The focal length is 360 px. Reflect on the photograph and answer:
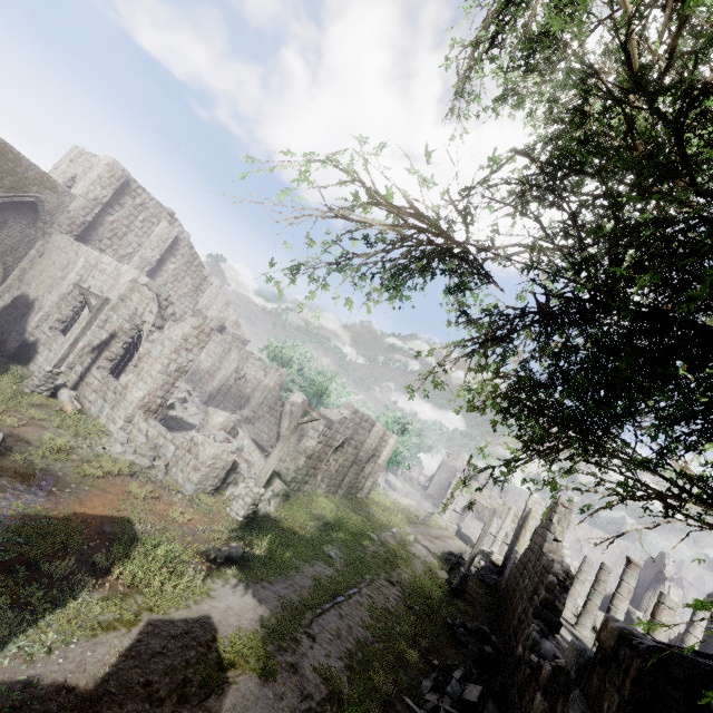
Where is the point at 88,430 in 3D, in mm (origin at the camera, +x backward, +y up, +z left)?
(-13062, -2715, 9817)

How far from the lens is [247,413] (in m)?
29.5

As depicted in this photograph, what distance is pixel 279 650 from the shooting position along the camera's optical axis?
762 centimetres

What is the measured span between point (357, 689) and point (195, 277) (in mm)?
31513

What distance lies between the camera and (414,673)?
978cm

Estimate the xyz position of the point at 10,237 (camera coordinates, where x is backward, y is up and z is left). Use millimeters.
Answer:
(-21016, 6994, 20392)

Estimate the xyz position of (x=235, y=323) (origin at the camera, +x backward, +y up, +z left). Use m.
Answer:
(-40.97, 3.78, 13.89)

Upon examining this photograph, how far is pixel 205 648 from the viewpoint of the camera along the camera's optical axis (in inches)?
259

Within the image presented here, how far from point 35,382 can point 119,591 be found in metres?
11.7

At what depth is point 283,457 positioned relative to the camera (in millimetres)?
26938

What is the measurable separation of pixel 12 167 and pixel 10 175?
445 mm

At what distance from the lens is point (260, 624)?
8031 millimetres

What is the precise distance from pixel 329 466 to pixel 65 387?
14384 millimetres

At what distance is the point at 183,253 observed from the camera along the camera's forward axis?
1184 inches

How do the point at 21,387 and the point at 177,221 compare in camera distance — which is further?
the point at 177,221

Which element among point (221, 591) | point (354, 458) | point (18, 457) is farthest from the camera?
point (354, 458)

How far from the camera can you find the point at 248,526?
12.6 m

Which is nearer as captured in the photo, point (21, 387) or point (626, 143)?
point (626, 143)

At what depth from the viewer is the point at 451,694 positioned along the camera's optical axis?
9.06 m

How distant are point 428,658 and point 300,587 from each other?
459 cm

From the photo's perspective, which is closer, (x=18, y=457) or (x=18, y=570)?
(x=18, y=570)

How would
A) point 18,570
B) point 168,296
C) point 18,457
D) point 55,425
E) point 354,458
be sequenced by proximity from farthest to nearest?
1. point 354,458
2. point 168,296
3. point 55,425
4. point 18,457
5. point 18,570

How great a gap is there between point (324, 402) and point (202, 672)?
3337 cm
